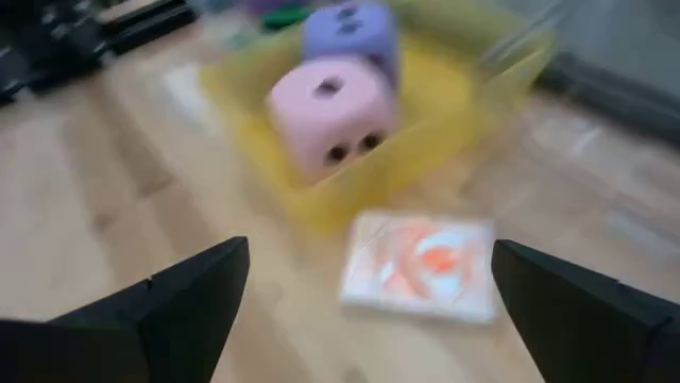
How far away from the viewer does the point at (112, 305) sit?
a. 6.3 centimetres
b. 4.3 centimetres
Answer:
a.
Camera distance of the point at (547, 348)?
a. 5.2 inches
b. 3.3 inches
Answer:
b.
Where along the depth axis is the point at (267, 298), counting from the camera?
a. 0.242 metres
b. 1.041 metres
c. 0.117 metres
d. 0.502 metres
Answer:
a.
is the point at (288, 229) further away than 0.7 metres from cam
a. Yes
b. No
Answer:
b.
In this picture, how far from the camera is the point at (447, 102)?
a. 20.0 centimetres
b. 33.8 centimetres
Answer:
b.
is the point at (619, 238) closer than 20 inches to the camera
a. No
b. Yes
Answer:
b.
